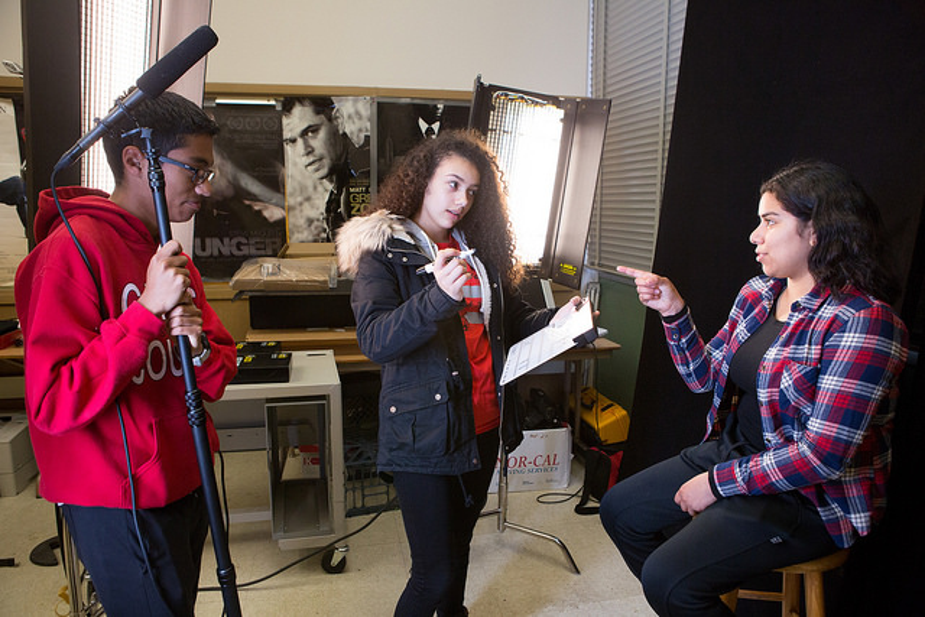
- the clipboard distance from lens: 201 centimeters
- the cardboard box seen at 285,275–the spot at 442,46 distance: 149 centimeters
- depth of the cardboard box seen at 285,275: 316 centimeters
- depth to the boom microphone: 141 centimeters
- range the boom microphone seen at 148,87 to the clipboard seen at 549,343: 113 centimeters
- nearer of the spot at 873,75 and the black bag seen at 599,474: the spot at 873,75
